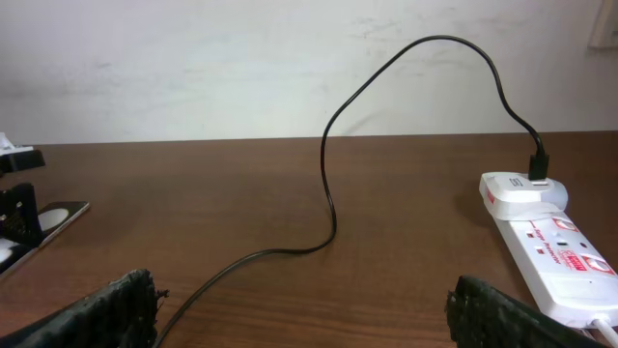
(1) Tell me the distance between the pale wall at (289, 67) and the spot at (323, 197).
Solution: about 0.271 m
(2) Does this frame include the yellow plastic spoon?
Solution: no
